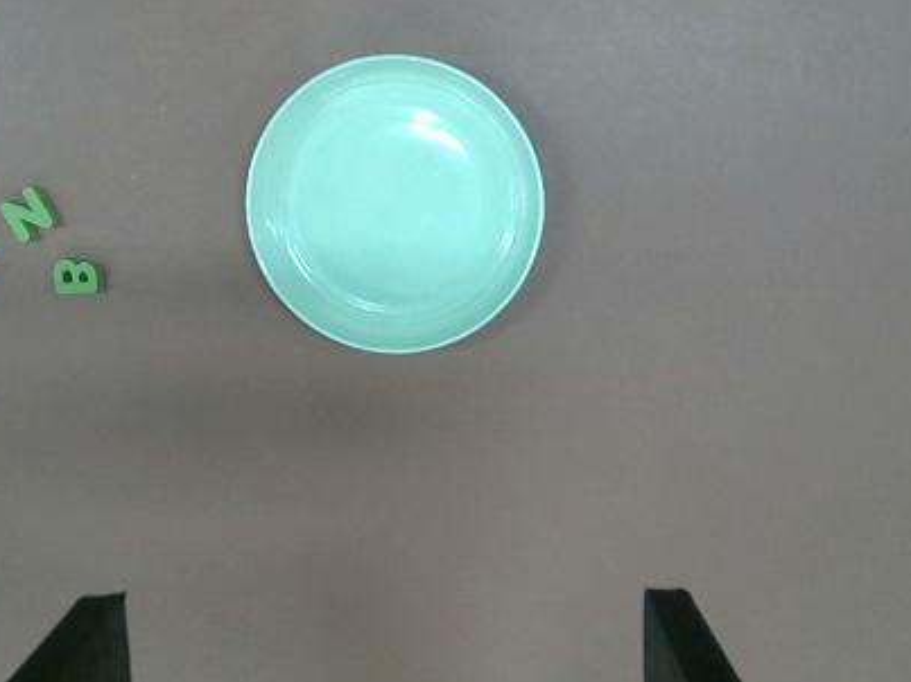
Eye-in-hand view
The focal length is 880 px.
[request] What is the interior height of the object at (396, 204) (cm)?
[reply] 2.1 centimetres
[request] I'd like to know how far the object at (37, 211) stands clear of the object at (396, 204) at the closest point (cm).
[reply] 14.2 centimetres
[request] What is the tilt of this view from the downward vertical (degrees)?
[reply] 13 deg
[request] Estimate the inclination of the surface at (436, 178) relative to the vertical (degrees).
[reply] 89 deg
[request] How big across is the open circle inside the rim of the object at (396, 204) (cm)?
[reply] 18.6 centimetres
